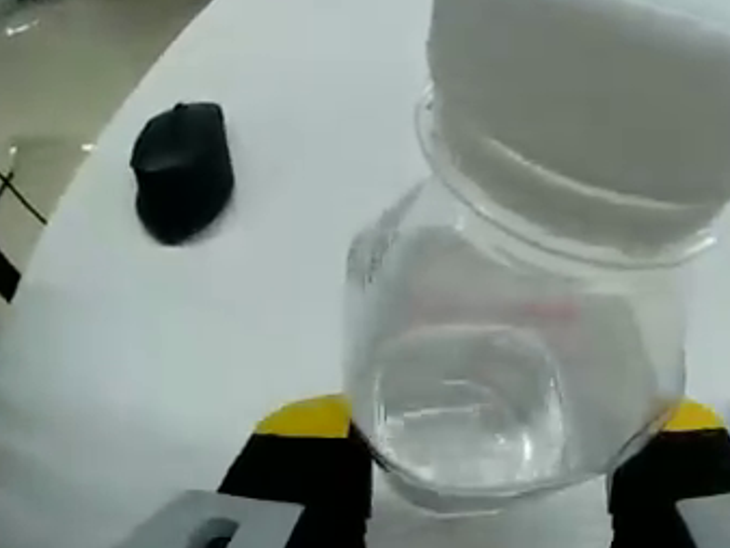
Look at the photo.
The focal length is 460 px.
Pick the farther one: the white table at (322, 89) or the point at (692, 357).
the white table at (322, 89)
